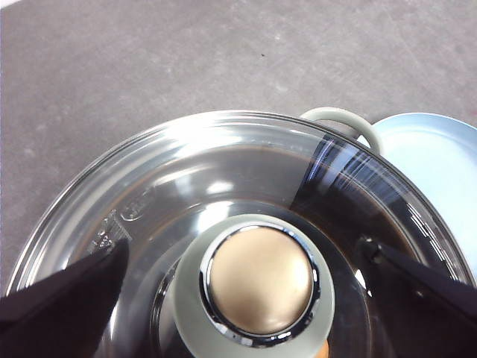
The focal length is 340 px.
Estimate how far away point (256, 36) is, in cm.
46.1
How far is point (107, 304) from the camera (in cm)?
11.4
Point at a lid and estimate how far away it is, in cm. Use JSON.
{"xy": [197, 171], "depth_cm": 23.2}
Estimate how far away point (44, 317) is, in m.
0.084
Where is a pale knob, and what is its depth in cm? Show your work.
Location: (261, 272)
Endpoints: (261, 227), (261, 334)
Apparent span = 334 - 227 = 107 px
True span ≈ 4.0 cm
Distance = focal length × true span / apparent span = 340 × 4.0 / 107 = 12.7 cm
